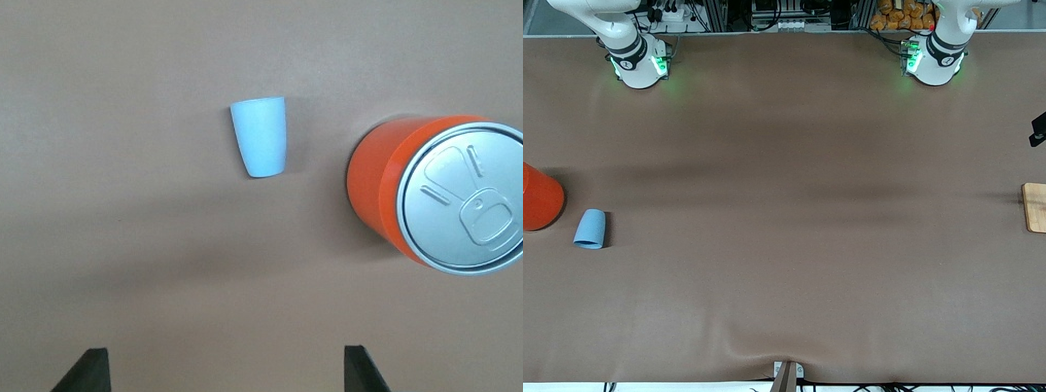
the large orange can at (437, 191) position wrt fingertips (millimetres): right 205, then up 47, then forward 256
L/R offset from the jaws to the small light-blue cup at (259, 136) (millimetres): right 23
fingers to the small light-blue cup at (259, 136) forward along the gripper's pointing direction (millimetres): 397
